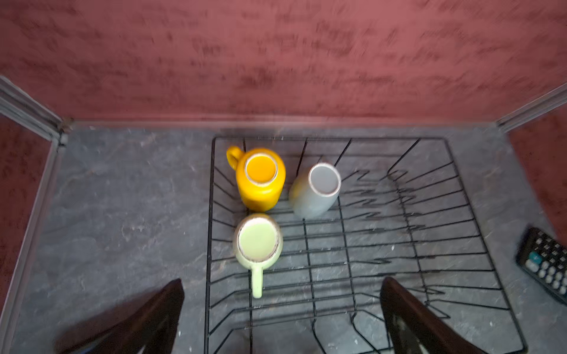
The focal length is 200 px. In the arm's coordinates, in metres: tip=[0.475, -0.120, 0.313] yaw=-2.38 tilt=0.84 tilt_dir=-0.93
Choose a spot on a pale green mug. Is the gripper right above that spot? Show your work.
Pale green mug: at (258, 239)
Where the gripper would land: (260, 270)
Offset right in the picture ≈ -0.004 m
Offset up in the picture ≈ 0.037 m
Picture right, in the arm's axes = (cos(yaw), sin(yaw)) = (cos(-2.38), sin(-2.38)) = (-0.724, -0.690)
Picture up, in the arm's axes = (-sin(yaw), cos(yaw)) = (0.690, -0.724)
Move = offset right × picture right + offset up × picture up = -0.004 × (-0.724, -0.690) + 0.037 × (0.690, -0.724) = (0.028, -0.024) m
New position = tip + move = (0.475, -0.120) + (0.028, -0.024) = (0.503, -0.144) m
Length of the move = √(0.028² + (-0.024)²) = 0.037 m
Lined up (within 0.02 m)? 0.037 ≥ 0.02, so no
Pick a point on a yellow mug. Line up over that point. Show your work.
Yellow mug: at (258, 166)
Where the gripper would land: (260, 270)
Offset right in the picture ≈ -0.007 m
Offset up in the picture ≈ 0.138 m
Picture right, in the arm's axes = (cos(yaw), sin(yaw)) = (cos(-2.38), sin(-2.38)) = (-0.724, -0.690)
Picture up, in the arm's axes = (-sin(yaw), cos(yaw)) = (0.690, -0.724)
Move = offset right × picture right + offset up × picture up = -0.007 × (-0.724, -0.690) + 0.138 × (0.690, -0.724) = (0.100, -0.095) m
New position = tip + move = (0.475, -0.120) + (0.100, -0.095) = (0.575, -0.215) m
Length of the move = √(0.100² + (-0.095)²) = 0.138 m
Lined up already (within 0.02 m)? 0.138 ≥ 0.02, so no
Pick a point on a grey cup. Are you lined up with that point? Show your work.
Grey cup: at (316, 187)
Where the gripper would land: (260, 270)
Offset right in the picture ≈ 0.081 m
Offset up in the picture ≈ 0.108 m
Picture right, in the arm's axes = (cos(yaw), sin(yaw)) = (cos(-2.38), sin(-2.38)) = (-0.724, -0.690)
Picture up, in the arm's axes = (-sin(yaw), cos(yaw)) = (0.690, -0.724)
Move = offset right × picture right + offset up × picture up = 0.081 × (-0.724, -0.690) + 0.108 × (0.690, -0.724) = (0.016, -0.134) m
New position = tip + move = (0.475, -0.120) + (0.016, -0.134) = (0.491, -0.254) m
Length of the move = √(0.016² + (-0.134)²) = 0.135 m
Lined up (within 0.02 m)? 0.135 ≥ 0.02, so no
